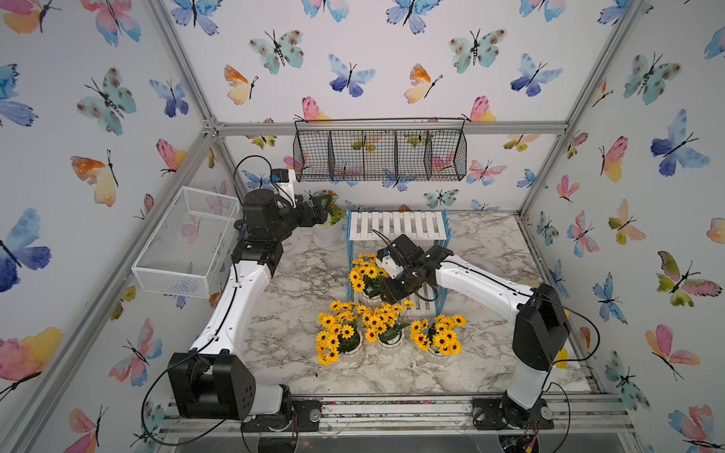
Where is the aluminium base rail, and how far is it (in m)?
(400, 413), 0.766 m
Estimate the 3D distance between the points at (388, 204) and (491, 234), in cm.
44.8
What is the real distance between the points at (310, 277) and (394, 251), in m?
0.45
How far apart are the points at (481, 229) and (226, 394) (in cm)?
104.4
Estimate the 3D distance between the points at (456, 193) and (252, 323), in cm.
92.1
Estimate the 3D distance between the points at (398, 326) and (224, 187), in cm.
81.1
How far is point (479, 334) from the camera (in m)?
0.90
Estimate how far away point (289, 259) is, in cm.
108.6
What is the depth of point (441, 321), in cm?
78.7
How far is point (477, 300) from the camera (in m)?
0.56
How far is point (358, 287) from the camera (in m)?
0.83
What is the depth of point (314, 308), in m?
0.95
